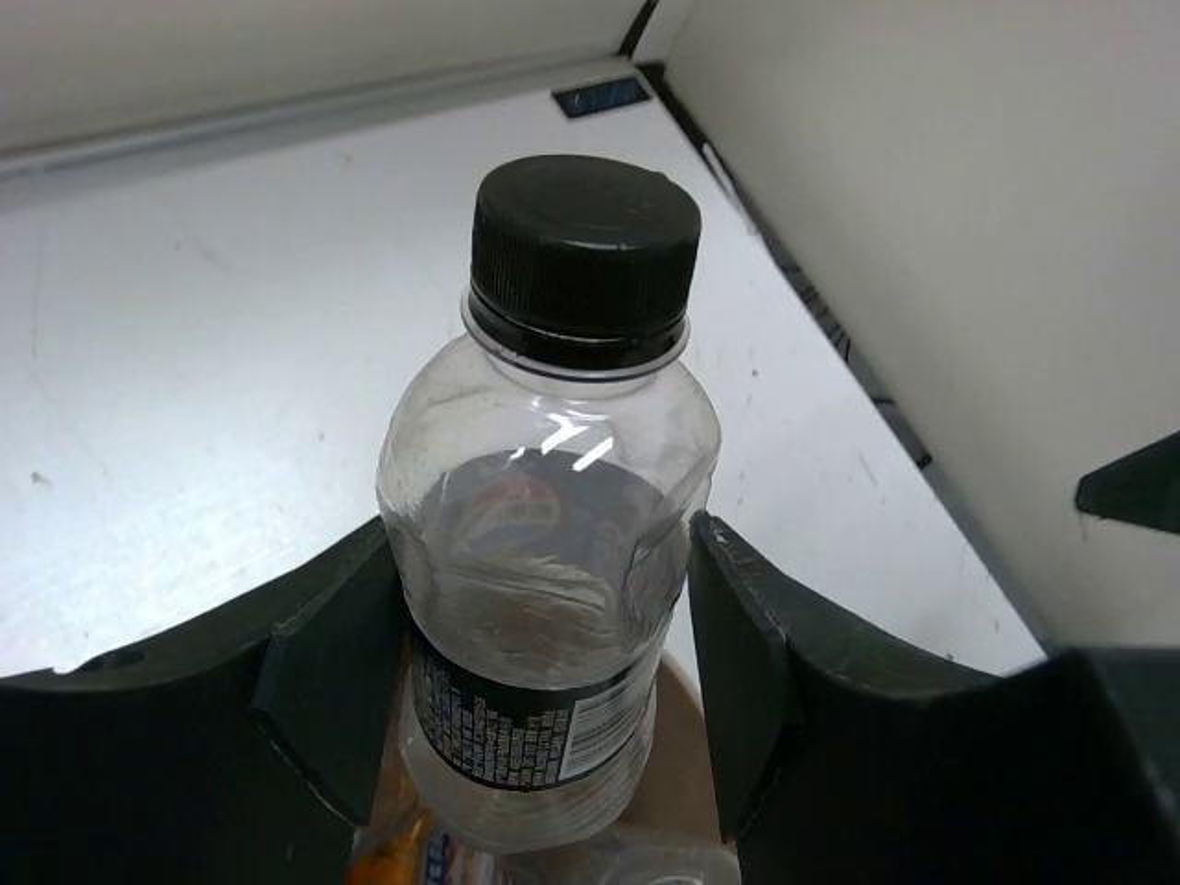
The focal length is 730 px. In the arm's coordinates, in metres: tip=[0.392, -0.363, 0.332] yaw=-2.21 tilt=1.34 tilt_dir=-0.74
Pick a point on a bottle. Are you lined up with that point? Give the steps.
Bottle: pixel (550, 447)
Where the gripper would land if lowered straight down: (550, 530)
Offset right in the image ~ -0.019 m
Offset up in the image ~ -0.005 m (measured in the arm's xy plane; from this camera angle, the point appears above the landing spot)
Image right, in the arm's axes = (cos(yaw), sin(yaw)) = (cos(-2.21), sin(-2.21)) = (-0.597, -0.803)
Image up, in the arm's axes = (-sin(yaw), cos(yaw)) = (0.803, -0.597)
Move = offset right * image right + offset up * image up = -0.019 * (-0.597, -0.803) + (-0.005) * (0.803, -0.597) = (0.007, 0.018) m
New position = tip + move = (0.392, -0.363) + (0.007, 0.018) = (0.399, -0.345) m
Distance to move = sqrt(0.007**2 + 0.018**2) = 0.019 m
Lined up (within 0.02 m)? 0.019 < 0.02, so yes
